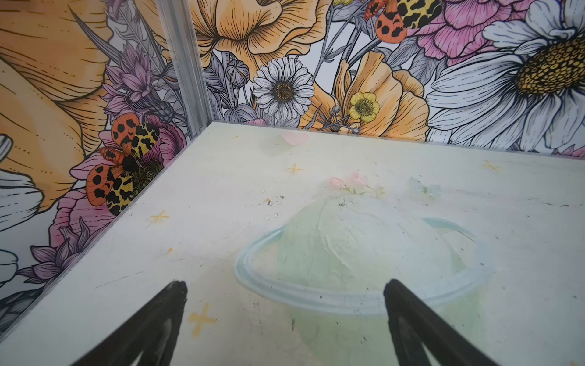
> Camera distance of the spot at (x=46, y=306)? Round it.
7 in.
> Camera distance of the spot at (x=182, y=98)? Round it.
17 in.
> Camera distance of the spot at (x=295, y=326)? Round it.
7 in.
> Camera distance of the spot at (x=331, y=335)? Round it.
7 in.
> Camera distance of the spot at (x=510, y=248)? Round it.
9 in.
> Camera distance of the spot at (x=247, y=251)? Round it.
9 in.
